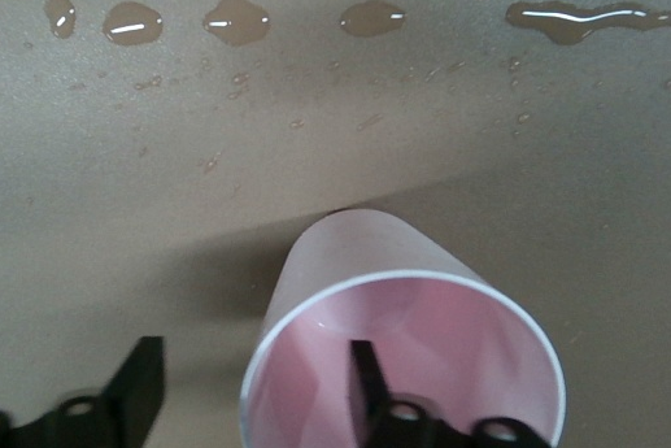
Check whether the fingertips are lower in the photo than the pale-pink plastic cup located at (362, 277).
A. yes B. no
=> A.
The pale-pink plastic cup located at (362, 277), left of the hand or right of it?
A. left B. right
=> B.
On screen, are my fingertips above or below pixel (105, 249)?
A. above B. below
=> B.
